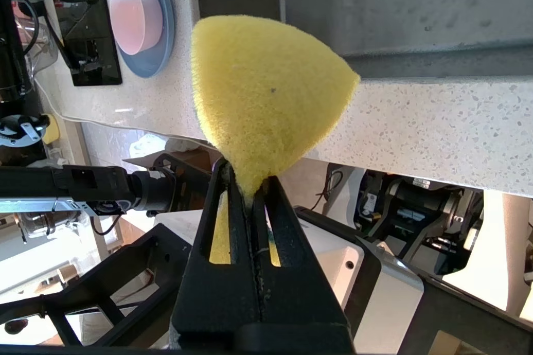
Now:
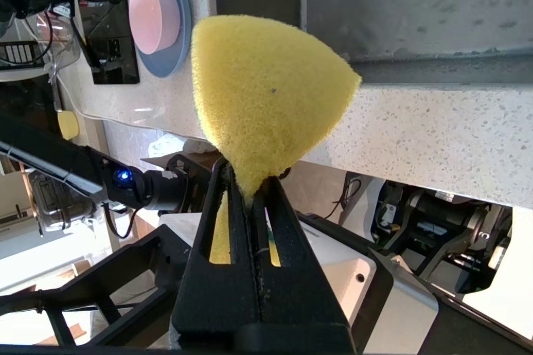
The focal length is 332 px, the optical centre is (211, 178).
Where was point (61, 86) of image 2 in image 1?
[39, 88]
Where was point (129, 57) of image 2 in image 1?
[110, 58]
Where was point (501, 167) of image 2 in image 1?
[477, 154]
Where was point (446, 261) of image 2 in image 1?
[425, 245]
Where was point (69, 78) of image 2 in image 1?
[47, 80]
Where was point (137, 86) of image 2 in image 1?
[119, 87]
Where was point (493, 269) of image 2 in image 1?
[468, 250]
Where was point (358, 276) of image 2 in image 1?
[348, 263]
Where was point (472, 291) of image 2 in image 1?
[449, 272]
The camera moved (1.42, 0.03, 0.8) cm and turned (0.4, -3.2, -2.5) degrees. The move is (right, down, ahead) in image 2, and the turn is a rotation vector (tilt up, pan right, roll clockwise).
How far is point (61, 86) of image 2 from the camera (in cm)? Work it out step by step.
Match in image 1: (39, 88)
Lens distortion: small
Without the rotation = (39, 88) rotated by (-0.4, 3.2, 2.5) degrees = (66, 86)
Disparity in x = 66 − 61 = 5 px, too small to triangulate
Depth by eye ≈ 133.2 cm
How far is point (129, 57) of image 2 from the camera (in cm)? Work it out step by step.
Match in image 1: (110, 58)
Lens distortion: small
Without the rotation = (110, 58) rotated by (-0.4, 3.2, 2.5) degrees = (135, 59)
Disparity in x = 135 − 129 = 6 px, too small to triangulate
Depth by eye ≈ 80.0 cm
